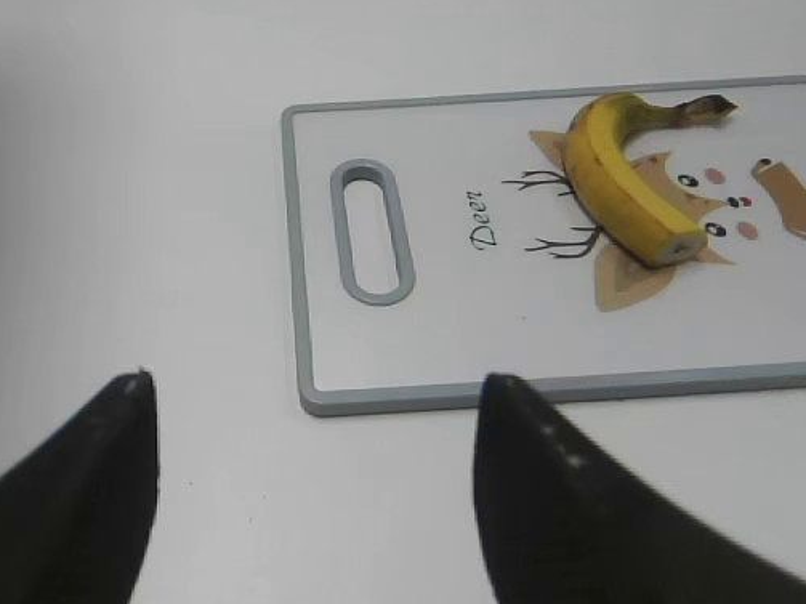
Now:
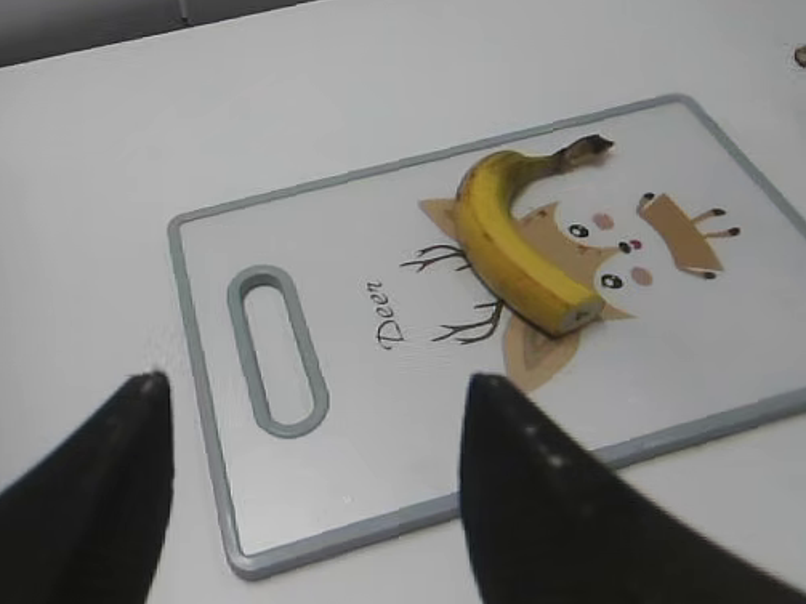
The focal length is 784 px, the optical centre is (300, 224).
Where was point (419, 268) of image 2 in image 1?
[520, 187]
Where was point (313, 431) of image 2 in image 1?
[396, 304]
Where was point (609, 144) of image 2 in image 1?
[732, 108]
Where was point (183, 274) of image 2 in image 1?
[291, 154]
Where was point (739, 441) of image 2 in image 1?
out of view
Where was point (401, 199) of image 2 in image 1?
[513, 126]
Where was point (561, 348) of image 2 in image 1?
[654, 278]
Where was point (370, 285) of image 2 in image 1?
[470, 194]
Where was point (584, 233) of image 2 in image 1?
[693, 183]
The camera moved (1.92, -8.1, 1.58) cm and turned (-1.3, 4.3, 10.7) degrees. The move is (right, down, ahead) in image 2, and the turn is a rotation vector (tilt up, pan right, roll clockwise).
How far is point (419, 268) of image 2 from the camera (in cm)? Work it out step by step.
In image 1: (520, 187)
Lens distortion: small
With the camera's turn undone = (520, 187) rotated by (1.3, -4.3, -10.7) degrees = (446, 136)
Shift in y = 136 - 268 = -132 px
Pixels from centre = 136 - 224 = -88 px
Depth = (focal length · move down - pixels from centre · move ahead) / shift = (784 · (-8.1) - (-88) · 1.58) / (-132) = (-6350.4 - (-139.04)) / (-132) = -6211.36 / (-132) = 47.1 cm
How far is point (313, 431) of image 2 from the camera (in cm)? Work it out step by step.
In image 1: (396, 304)
Lens distortion: small
With the camera's turn undone = (396, 304) rotated by (1.3, -4.3, -10.7) degrees = (348, 272)
Shift in y = 272 - 431 = -159 px
Pixels from centre = 272 - 224 = 48 px
Depth = (focal length · move down - pixels from centre · move ahead) / shift = (784 · (-8.1) - 48 · 1.58) / (-159) = (-6350.4 - 75.84) / (-159) = -6426.24 / (-159) = 40.4 cm
